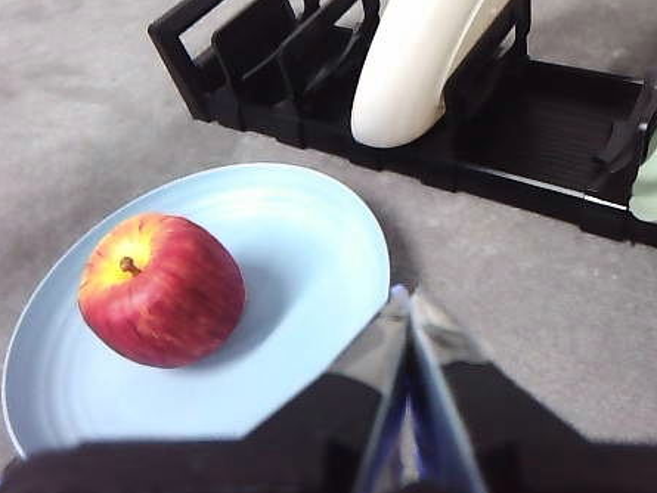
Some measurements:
### What is the distance between the camera and the plate? I need it in centimeters. Round it.
38 cm.

### Tell me the width of the apple in the real world. I need it in centimeters. Round it.
8 cm.

### In this picture, how far from the camera is the apple? I need it in centimeters. Round it.
30 cm.

